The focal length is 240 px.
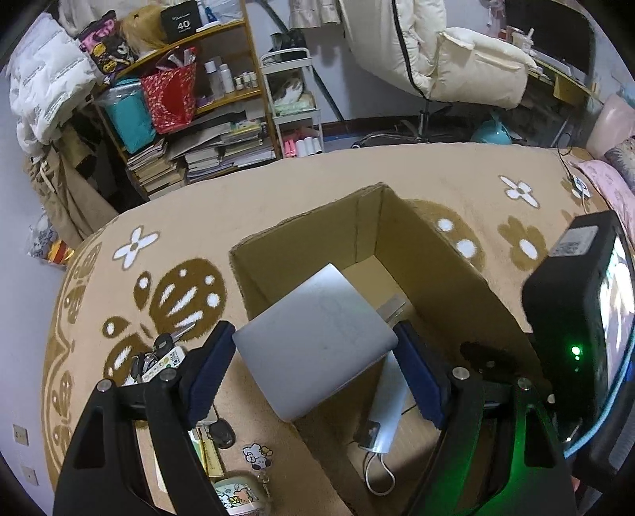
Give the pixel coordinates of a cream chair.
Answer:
(457, 54)

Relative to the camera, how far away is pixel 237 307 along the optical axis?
0.265 m

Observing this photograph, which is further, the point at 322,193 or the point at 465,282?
the point at 322,193

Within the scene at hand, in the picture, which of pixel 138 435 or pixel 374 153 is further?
pixel 374 153

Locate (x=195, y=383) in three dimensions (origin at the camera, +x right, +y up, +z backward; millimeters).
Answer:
(-40, -42, -68)

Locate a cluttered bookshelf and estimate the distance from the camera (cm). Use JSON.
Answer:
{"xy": [189, 119], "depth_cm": 72.4}

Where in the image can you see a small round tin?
(238, 496)

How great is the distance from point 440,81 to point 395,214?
615 mm

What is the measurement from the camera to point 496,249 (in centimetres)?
26.5

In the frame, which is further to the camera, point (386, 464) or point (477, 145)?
point (477, 145)

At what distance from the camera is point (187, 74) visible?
1.932 feet

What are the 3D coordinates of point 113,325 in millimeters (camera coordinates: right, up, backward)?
(-291, -95, -257)

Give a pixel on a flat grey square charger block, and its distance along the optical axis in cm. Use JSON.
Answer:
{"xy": [314, 344], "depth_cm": 10.2}

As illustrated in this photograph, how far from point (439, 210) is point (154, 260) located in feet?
1.406

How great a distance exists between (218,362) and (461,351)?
0.635 ft

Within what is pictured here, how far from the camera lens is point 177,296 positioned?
0.278 metres

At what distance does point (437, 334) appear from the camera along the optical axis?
215 mm

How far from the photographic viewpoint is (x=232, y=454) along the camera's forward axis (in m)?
0.175

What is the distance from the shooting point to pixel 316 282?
0.375 feet

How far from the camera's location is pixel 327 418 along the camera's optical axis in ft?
0.628

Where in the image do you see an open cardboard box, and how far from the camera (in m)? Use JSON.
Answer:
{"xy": [449, 257], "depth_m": 0.161}

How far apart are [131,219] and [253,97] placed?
29.37 inches
